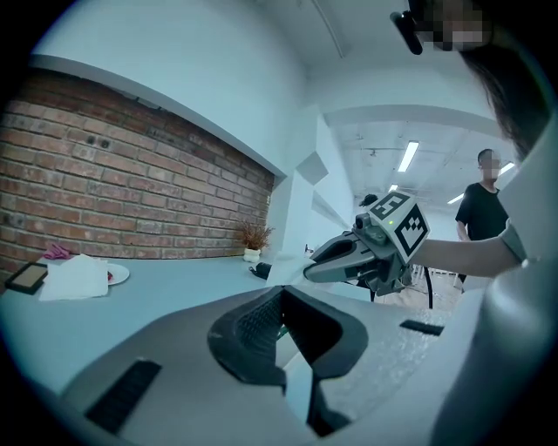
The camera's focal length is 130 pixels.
range to the spot at (200, 134)	563 millimeters
range to the spot at (219, 320)	51 millimeters
range to the spot at (272, 243)	1032 millimeters
range to the spot at (336, 169)	2372 millimeters
